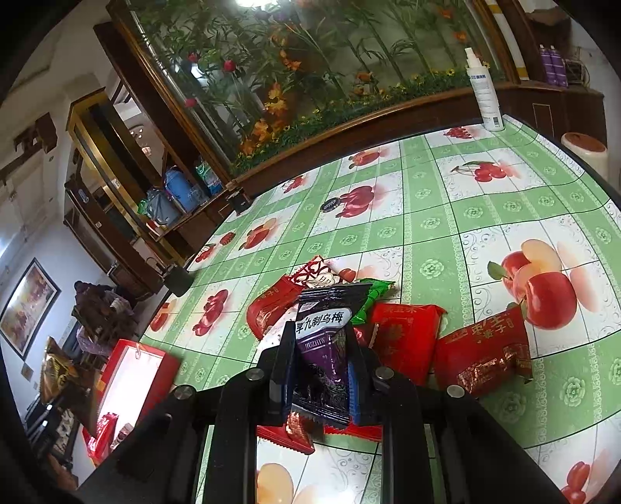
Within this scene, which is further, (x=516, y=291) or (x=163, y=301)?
(x=163, y=301)

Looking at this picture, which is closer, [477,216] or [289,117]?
[477,216]

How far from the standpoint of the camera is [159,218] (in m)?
1.586

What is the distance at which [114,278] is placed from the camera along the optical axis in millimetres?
3294

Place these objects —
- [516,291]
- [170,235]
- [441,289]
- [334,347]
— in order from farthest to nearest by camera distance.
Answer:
[170,235]
[441,289]
[516,291]
[334,347]

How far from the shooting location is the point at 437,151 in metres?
0.347

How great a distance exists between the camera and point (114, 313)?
2.273 meters

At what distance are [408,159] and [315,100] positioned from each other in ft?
3.111

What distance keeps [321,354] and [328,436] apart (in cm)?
9.8

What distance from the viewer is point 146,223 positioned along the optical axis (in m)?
1.726

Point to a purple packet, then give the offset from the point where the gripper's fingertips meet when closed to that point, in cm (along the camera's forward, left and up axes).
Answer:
(322, 349), offset (-4.5, -0.1, 0.6)

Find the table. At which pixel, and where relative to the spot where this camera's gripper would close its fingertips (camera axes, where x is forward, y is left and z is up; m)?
(466,217), offset (0.083, -0.156, 0.089)

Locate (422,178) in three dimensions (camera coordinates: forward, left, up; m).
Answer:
(0.307, -0.153, 0.129)

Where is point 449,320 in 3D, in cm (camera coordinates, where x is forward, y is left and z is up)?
(15.3, -9.7, -3.9)

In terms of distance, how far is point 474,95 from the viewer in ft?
2.275

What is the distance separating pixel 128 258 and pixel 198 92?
306.9 centimetres

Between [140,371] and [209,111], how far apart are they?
147.5 cm

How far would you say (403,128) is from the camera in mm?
933

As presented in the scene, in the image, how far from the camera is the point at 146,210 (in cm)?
160.2
